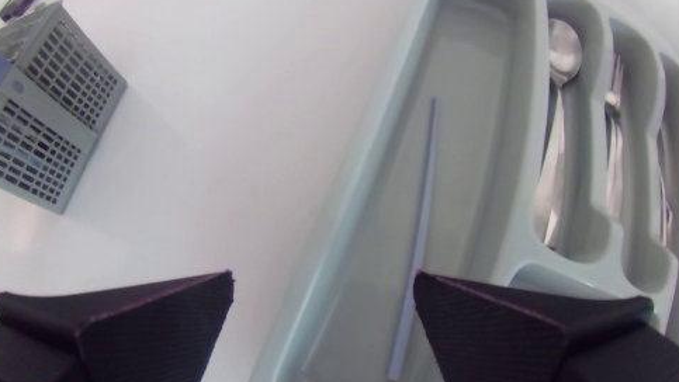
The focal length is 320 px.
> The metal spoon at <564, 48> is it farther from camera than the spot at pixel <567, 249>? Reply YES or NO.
YES
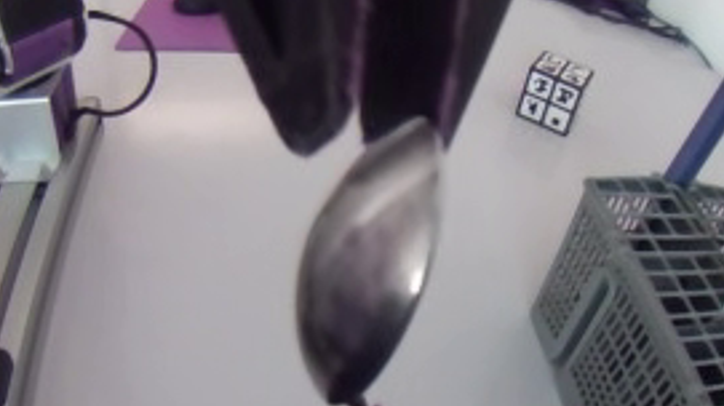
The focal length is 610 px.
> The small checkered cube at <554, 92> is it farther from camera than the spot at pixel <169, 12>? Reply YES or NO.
NO
